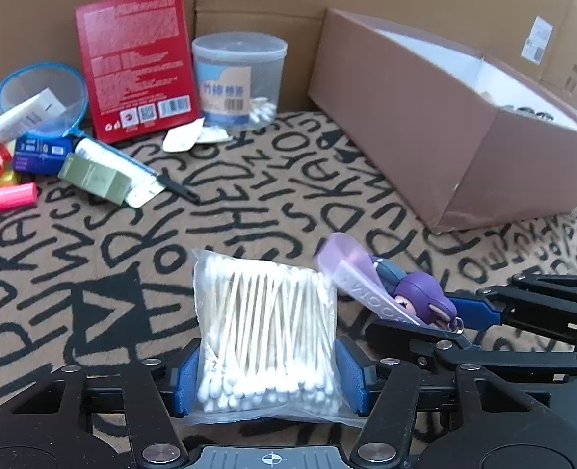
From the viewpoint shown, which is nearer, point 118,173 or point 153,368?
point 153,368

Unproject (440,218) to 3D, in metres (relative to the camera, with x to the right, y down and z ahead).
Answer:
(0.118, -0.014, 0.269)

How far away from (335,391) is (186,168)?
22.8cm

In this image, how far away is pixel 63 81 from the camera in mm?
296

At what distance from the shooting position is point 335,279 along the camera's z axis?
17.8 centimetres

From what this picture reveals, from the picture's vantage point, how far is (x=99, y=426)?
0.132 m

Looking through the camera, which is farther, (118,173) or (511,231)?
(511,231)

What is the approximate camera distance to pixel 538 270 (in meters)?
0.274

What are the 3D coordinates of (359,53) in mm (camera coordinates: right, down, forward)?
(72, -180, 330)

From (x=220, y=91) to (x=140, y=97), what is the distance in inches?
2.90

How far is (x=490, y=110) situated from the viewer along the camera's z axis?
208mm

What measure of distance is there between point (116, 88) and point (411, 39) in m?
0.375

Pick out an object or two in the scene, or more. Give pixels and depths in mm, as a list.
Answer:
- keychain (416, 291): 170 mm
- red box (137, 63): 285 mm
- green packet (95, 178): 240 mm
- round swab tub (237, 78): 308 mm
- brown cardboard container (451, 122): 243 mm
- pink marker (12, 195): 228 mm

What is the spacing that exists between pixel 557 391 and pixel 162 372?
0.132m

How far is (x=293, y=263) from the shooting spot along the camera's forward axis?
0.751 feet

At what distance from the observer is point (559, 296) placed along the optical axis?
0.153 meters

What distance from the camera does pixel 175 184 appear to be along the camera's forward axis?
268 millimetres

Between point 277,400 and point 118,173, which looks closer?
point 277,400
